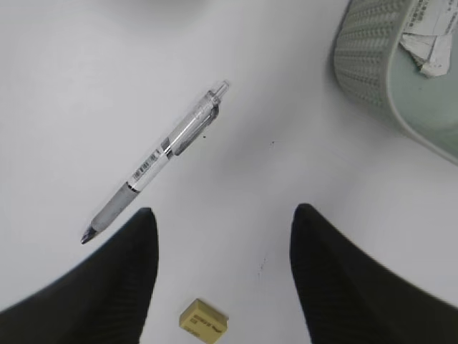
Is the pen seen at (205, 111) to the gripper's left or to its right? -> Left.
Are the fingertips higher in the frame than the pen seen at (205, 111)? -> No.
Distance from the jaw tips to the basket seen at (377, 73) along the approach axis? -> 60mm.
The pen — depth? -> 227mm.
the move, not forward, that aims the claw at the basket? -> Right by 69mm and up by 42mm.
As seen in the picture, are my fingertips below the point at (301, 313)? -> No.
